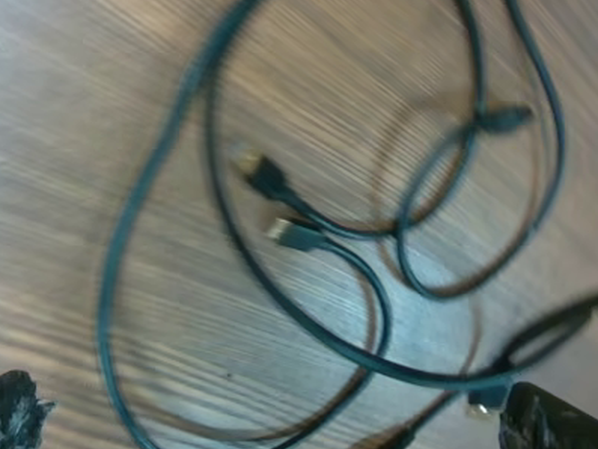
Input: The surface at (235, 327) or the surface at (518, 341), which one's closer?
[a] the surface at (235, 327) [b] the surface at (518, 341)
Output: a
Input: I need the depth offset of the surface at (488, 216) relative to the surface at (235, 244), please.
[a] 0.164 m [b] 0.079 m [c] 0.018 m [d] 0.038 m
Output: b
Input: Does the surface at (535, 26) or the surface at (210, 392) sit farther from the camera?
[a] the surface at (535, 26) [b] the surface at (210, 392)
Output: a
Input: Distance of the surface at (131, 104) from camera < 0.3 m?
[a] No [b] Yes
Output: b
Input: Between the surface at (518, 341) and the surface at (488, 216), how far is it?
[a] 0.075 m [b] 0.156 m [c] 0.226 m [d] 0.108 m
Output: d
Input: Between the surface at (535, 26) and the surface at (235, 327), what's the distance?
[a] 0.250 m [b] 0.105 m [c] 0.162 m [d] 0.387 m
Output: a
